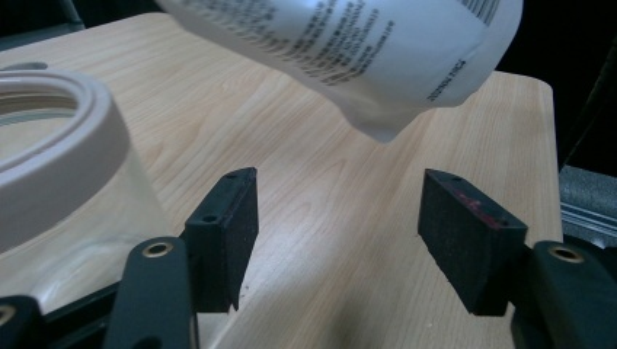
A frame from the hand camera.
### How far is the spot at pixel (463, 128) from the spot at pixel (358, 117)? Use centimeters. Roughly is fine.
The spot at pixel (463, 128) and the spot at pixel (358, 117) are 15 cm apart.

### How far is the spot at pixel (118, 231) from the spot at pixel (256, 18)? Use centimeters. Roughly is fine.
The spot at pixel (118, 231) and the spot at pixel (256, 18) are 14 cm apart.

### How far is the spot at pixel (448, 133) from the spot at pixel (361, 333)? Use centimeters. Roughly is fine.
The spot at pixel (448, 133) and the spot at pixel (361, 333) are 18 cm apart.

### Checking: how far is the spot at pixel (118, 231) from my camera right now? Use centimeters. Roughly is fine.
The camera sees the spot at pixel (118, 231) at a depth of 18 cm.

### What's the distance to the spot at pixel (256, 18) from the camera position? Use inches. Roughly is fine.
The spot at pixel (256, 18) sits 4 in from the camera.

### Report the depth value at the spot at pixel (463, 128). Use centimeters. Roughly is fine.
The camera is separated from the spot at pixel (463, 128) by 26 cm.

